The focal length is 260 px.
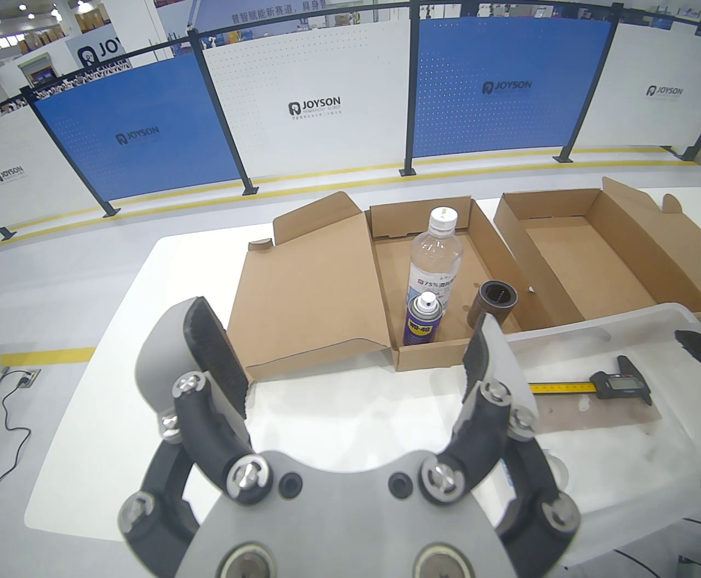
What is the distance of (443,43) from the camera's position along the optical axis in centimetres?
172.0

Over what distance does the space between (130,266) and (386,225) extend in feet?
7.162

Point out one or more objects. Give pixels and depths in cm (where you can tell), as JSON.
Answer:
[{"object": "black cylinder", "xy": [493, 305], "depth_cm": 34.8}, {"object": "blue spray can", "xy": [424, 322], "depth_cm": 32.3}, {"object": "bin", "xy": [603, 322], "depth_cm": 29.3}, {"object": "clear bottle", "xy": [436, 264]}]

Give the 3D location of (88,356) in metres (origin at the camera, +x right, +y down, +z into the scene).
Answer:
(-1.455, 0.318, 1.403)

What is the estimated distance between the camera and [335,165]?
2.398 m

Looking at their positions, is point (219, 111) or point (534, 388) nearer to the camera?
point (534, 388)

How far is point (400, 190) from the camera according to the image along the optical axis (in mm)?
2200

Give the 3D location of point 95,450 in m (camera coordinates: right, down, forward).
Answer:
(-0.355, 0.213, 0.345)

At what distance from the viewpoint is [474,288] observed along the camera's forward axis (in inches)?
17.88

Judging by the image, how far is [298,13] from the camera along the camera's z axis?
1.615 metres

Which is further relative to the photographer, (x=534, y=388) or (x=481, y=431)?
(x=534, y=388)

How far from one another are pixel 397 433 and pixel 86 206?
376.4 centimetres

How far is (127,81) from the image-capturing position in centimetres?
177.4

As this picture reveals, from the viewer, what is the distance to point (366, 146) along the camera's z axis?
2276 millimetres

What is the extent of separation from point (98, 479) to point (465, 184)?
2.581 metres

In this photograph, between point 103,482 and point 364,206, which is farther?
point 364,206

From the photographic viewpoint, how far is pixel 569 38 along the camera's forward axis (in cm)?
164.2

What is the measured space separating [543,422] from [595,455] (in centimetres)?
6.6
